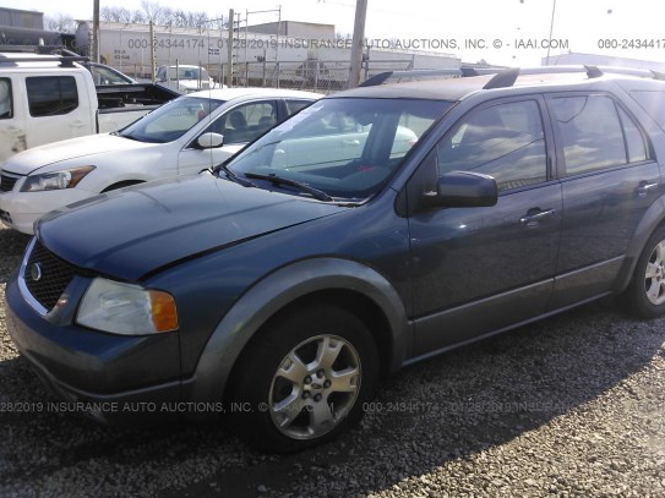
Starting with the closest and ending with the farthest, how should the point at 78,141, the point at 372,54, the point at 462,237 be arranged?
the point at 462,237, the point at 78,141, the point at 372,54

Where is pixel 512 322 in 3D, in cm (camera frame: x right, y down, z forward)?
(108, 44, 367)

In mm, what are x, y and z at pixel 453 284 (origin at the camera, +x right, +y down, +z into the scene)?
(648, 190, 3276)

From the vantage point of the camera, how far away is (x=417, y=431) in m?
3.16

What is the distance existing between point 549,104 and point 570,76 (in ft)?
2.30

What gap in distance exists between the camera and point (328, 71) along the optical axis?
27424 millimetres

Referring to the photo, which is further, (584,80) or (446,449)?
(584,80)

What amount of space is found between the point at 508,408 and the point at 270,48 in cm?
3635

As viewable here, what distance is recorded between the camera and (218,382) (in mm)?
2616

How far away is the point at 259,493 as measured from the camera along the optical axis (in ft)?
8.71

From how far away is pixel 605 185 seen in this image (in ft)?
12.9

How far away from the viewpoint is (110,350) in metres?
2.47

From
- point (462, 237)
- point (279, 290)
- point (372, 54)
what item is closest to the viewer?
point (279, 290)

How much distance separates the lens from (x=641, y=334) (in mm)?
4377

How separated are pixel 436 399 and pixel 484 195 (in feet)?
4.02

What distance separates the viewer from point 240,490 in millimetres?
2678

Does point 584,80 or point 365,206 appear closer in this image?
point 365,206

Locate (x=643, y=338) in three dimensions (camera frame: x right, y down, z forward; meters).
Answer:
(2.22, 0.64, 4.32)

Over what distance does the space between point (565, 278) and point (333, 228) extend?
176 cm

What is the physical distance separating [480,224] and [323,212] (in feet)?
2.99

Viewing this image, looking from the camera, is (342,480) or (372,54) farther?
(372,54)

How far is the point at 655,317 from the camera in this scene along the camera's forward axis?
4.62 meters

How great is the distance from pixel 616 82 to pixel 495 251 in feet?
6.05
